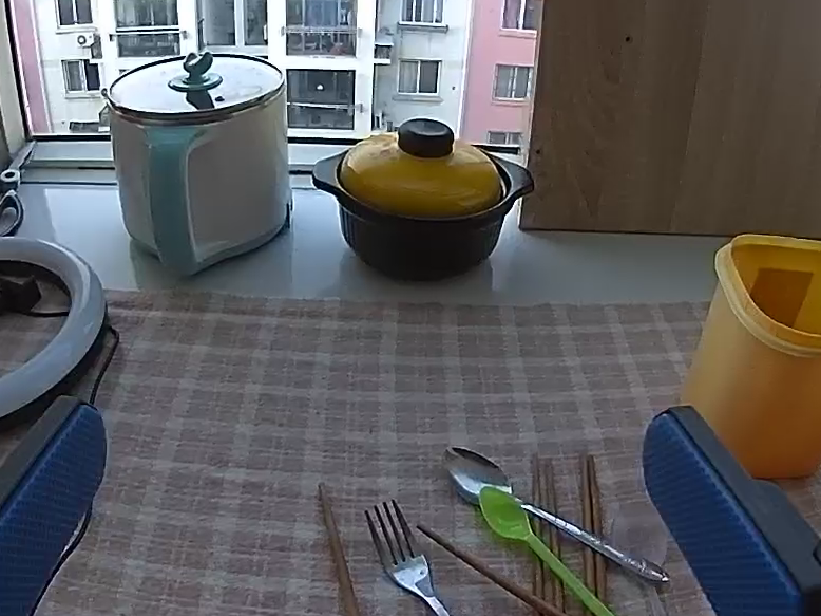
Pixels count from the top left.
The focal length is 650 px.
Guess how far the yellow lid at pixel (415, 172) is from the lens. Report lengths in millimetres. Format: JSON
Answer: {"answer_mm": 553}
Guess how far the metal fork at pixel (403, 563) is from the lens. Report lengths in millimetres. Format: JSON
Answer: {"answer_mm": 339}
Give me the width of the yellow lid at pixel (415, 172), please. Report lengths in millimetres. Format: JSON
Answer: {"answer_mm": 88}
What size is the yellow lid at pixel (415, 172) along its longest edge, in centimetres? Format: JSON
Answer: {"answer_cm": 14.1}
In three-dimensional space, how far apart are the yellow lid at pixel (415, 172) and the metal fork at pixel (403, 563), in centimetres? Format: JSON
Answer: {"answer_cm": 32.1}
